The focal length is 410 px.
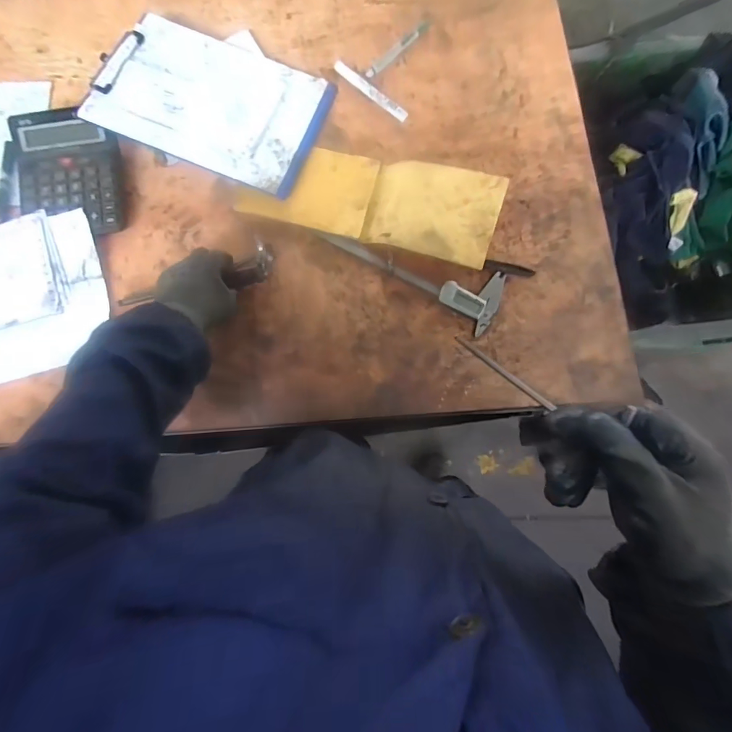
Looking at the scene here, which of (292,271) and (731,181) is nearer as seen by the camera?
(292,271)

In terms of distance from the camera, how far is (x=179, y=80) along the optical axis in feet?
1.78

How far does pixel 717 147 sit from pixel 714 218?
0.13 meters

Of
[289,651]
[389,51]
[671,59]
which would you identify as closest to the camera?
[289,651]

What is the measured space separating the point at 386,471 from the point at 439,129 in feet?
1.62

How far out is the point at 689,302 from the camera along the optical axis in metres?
0.78

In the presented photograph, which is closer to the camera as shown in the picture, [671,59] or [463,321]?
[463,321]

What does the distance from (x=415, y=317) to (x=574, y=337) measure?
209 mm

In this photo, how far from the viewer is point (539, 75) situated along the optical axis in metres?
0.58

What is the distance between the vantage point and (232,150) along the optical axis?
53.6 centimetres

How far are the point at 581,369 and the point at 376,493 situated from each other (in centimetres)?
35.2

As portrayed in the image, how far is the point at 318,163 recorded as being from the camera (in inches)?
22.22

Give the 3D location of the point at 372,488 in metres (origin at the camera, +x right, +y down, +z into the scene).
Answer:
(0.004, 0.099, 0.356)

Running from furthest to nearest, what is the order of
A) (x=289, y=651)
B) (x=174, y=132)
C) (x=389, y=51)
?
(x=389, y=51) → (x=174, y=132) → (x=289, y=651)

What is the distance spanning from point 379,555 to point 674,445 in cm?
19.2

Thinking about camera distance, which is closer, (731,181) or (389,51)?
(389,51)

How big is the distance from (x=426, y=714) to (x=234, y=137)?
0.63 m

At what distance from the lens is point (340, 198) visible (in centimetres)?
56.0

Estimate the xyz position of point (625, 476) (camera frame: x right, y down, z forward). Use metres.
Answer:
(0.159, 0.065, 0.267)

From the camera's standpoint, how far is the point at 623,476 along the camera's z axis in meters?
0.27

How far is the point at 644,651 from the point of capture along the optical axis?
317 millimetres

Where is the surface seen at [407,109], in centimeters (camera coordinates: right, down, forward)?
(6.0, -39.0, 57.4)

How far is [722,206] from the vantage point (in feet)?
2.29
